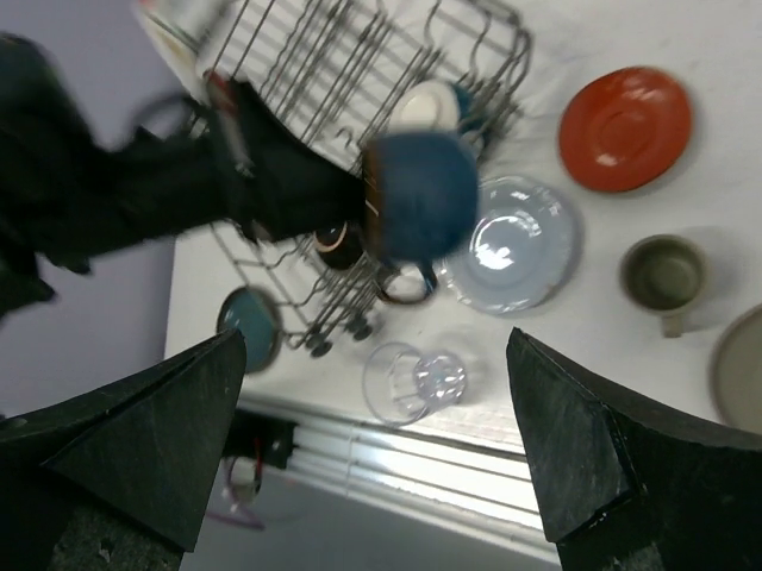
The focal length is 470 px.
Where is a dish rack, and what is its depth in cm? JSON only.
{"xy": [331, 64], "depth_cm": 68.5}
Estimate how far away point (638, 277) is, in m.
0.42
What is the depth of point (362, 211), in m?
0.32
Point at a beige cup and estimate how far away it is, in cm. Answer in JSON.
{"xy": [662, 273], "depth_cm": 41.5}
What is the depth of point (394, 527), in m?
0.55
